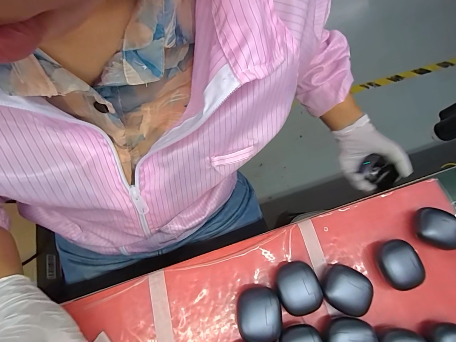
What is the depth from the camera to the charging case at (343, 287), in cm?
30.8
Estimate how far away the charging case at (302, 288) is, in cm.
30.7
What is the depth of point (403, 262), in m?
0.309
